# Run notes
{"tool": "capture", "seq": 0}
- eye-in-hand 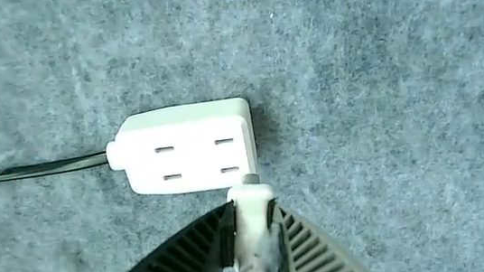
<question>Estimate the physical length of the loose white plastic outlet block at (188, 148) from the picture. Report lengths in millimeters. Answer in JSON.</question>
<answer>{"answer_mm": 56}</answer>
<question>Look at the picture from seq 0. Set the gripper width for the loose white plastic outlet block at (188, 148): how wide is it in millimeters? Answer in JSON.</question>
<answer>{"answer_mm": 33}</answer>
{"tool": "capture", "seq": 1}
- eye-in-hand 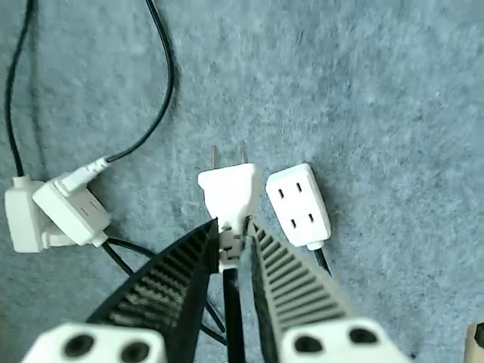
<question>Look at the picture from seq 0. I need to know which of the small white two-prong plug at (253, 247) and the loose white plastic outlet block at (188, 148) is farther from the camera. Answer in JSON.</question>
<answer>{"answer": "loose white plastic outlet block"}</answer>
